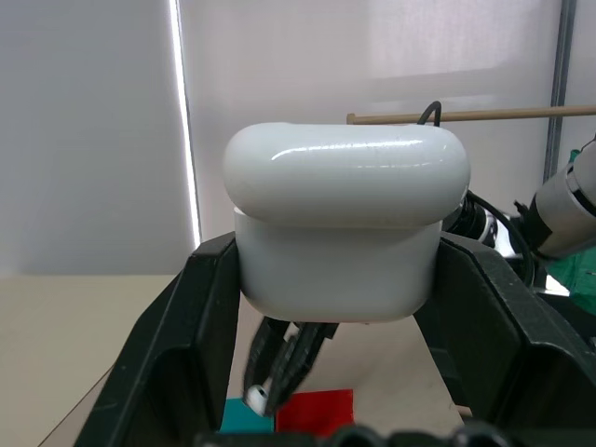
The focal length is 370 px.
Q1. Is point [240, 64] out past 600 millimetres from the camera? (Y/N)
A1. Y

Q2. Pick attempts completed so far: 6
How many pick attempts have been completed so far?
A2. 6 pick attempts

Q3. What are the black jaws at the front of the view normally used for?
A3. Gripping and holding objects

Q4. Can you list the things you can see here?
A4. A glossy white rounded object, black gripper jaws, another dark gripper, a red square, a teal square, a wooden rod, part of a robot arm and pale panels.

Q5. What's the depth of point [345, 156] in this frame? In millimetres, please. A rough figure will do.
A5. 74 millimetres

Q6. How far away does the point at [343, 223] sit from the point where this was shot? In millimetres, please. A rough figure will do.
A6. 79 millimetres

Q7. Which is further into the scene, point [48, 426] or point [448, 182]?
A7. point [48, 426]

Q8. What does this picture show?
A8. A black gripper holds a glossy white rounded object above a pale work surface, with other robot equipment in the background.

